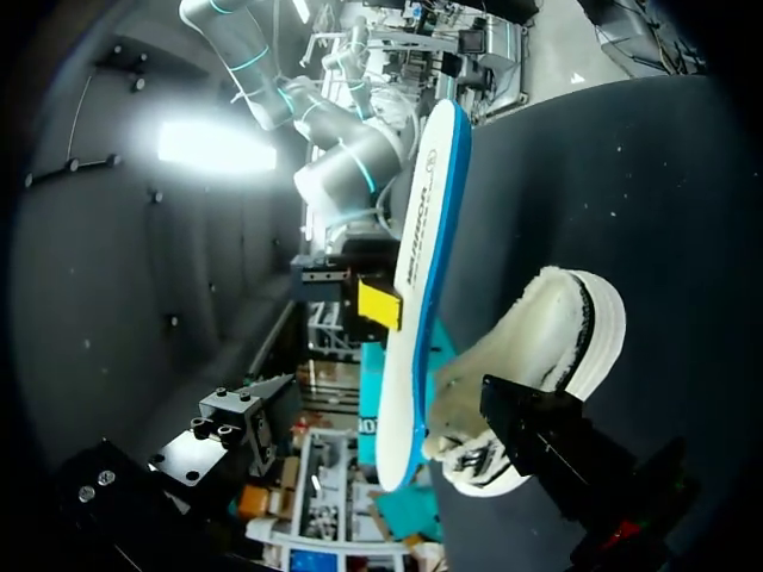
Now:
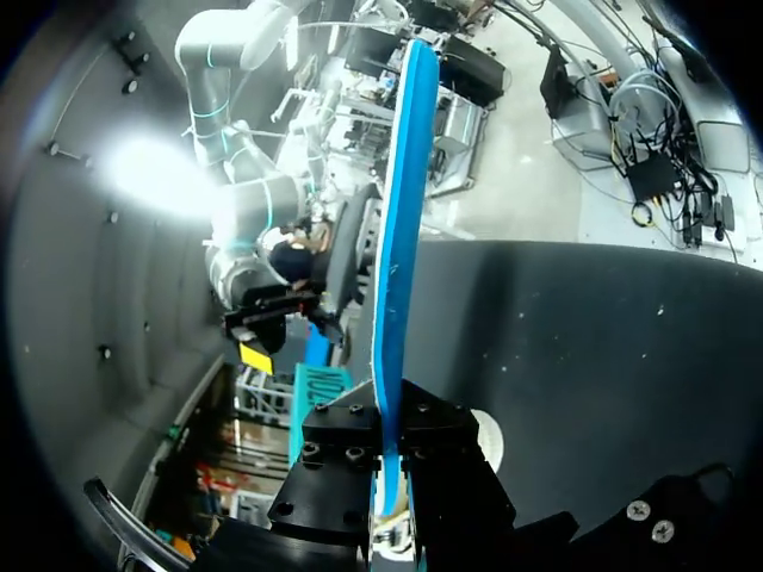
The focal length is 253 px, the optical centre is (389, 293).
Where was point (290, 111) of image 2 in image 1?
[318, 56]
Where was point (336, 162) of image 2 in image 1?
[381, 97]
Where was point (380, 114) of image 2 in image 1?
[416, 41]
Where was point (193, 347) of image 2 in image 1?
[262, 296]
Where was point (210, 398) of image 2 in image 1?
[283, 342]
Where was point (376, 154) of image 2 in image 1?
[420, 83]
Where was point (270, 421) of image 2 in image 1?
[343, 357]
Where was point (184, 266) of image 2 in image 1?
[242, 222]
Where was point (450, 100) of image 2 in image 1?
[484, 20]
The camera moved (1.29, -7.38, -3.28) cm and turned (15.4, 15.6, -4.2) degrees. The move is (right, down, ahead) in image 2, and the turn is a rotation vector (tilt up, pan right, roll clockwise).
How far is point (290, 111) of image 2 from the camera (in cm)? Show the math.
Same point in image 1: (318, 56)
Lens distortion: too large to triangulate
Estimated depth ≈ 446.2 cm
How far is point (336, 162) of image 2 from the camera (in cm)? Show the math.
Same point in image 1: (381, 97)
Lens distortion: too large to triangulate
Estimated depth ≈ 439.2 cm
